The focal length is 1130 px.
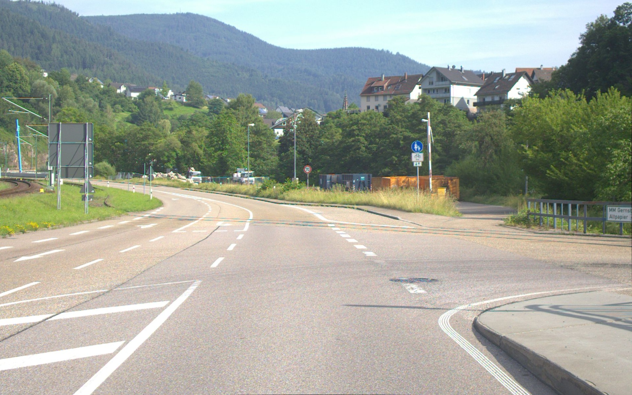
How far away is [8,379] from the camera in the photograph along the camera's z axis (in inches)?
345

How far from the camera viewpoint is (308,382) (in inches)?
341

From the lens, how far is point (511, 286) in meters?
17.1

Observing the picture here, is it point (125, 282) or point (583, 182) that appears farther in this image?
point (583, 182)

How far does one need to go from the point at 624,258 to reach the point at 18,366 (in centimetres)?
1741

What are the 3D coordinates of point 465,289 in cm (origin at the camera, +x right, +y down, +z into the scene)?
(221, 140, 1645)

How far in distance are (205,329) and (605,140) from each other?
37.9 meters

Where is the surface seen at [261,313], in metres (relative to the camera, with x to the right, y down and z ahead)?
(-0.60, 1.39, 13.10)

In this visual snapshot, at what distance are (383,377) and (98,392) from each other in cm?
222

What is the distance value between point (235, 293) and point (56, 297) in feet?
8.06

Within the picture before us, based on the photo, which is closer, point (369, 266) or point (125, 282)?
point (125, 282)

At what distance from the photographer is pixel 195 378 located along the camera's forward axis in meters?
8.77

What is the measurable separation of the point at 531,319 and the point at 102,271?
32.5 ft

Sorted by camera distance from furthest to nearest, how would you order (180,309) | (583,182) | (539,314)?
(583,182) > (180,309) > (539,314)

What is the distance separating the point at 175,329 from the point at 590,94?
57.4m

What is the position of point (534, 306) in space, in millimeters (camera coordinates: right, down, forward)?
(2708, 1384, 13859)

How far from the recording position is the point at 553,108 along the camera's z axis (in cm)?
6311

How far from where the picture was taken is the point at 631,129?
160ft

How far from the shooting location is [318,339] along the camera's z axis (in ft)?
36.1

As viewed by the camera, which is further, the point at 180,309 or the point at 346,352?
the point at 180,309

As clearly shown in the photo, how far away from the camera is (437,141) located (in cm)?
5769

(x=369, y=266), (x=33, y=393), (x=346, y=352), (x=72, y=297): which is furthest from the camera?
(x=369, y=266)

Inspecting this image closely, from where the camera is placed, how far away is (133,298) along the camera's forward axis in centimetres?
1506
